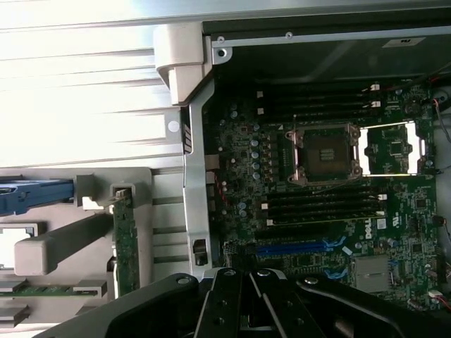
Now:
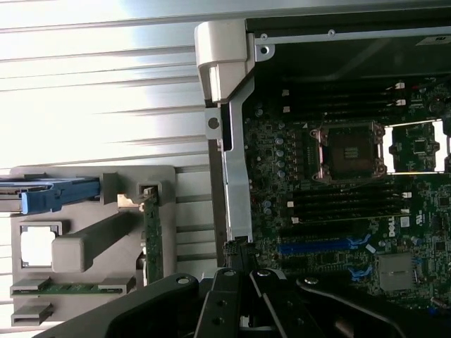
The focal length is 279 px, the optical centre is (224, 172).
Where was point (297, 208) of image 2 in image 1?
[272, 210]
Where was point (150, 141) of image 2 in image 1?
[127, 142]
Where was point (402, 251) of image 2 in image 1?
[379, 253]
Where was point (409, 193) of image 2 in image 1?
[385, 196]
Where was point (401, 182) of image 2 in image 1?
[377, 183]
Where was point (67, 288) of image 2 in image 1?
[42, 290]
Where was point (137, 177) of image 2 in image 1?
[112, 179]
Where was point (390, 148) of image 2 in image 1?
[365, 149]
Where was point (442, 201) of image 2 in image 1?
[418, 202]
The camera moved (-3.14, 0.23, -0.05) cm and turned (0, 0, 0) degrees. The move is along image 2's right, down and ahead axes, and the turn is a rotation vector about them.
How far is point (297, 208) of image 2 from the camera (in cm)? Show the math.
Match in image 1: (272, 210)
Lens distortion: small
Without the rotation = (272, 210) rotated by (0, 0, 0) degrees = (272, 210)
Shift in x = 272 − 297 = -25 px
Pixels from centre = 272 − 224 = 48 px
Depth = (focal length × move right − pixels from centre × move ahead) ÷ shift = (279 × (-3.14) − 48 × (-0.05)) ÷ (-25) = (-876.06 − (-2.4)) ÷ (-25) = -873.66 ÷ (-25) = 34.9 cm
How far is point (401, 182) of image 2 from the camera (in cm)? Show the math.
Match in image 1: (377, 183)
Lens distortion: small
Without the rotation = (377, 183) rotated by (0, 0, 0) degrees = (377, 183)
Shift in x = 377 − 401 = -24 px
Pixels from centre = 377 − 224 = 153 px
Depth = (focal length × move right − pixels from centre × move ahead) ÷ shift = (279 × (-3.14) − 153 × (-0.05)) ÷ (-24) = (-876.06 − (-7.65)) ÷ (-24) = -868.41 ÷ (-24) = 36.2 cm
